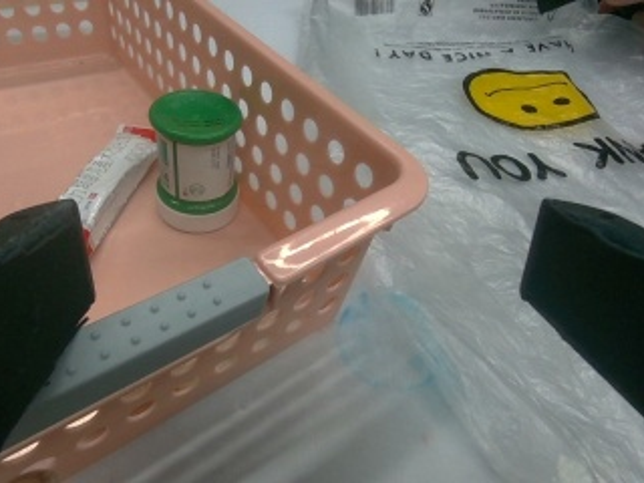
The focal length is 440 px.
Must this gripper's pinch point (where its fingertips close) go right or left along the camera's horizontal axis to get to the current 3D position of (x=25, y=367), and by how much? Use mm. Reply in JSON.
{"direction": "left", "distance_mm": 38}

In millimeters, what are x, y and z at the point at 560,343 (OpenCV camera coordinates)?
(108, 46, 208)

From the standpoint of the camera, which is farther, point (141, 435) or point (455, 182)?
point (455, 182)

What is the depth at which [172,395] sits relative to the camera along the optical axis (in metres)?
0.14

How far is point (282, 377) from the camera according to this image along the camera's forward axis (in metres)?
0.17

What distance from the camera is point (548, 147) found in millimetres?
319

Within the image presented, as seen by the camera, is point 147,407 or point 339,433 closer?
point 147,407

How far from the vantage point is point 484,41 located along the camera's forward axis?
0.43 meters

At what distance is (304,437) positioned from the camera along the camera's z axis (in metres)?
0.16

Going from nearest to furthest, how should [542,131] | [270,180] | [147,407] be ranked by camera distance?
[147,407], [270,180], [542,131]

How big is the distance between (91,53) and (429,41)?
11.37 inches

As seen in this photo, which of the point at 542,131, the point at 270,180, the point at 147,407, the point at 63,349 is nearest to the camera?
the point at 63,349

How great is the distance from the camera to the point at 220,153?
0.18 metres

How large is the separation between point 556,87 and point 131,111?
1.134 feet

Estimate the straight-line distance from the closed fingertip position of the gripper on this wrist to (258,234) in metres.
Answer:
0.11

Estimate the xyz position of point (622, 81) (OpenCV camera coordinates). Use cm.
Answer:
(27.4, -14.7, 42.1)

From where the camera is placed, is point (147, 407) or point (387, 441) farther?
point (387, 441)

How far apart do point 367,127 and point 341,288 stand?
6.0 centimetres

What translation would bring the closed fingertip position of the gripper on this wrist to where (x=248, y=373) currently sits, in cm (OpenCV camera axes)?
(-2.5, 5.6, 6.2)

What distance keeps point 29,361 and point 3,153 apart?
22.0 cm

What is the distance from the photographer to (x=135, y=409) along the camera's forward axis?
0.13m

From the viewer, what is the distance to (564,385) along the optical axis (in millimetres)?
193

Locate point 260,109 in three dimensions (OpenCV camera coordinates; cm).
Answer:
(-2.7, -5.7, 18.6)

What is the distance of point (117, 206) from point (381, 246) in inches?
5.22

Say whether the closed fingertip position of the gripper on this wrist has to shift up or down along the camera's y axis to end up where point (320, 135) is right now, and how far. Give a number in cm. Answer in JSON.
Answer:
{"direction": "up", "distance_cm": 3.5}

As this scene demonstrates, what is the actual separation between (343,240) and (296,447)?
0.284 ft

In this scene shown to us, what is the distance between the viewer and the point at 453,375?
18.7cm
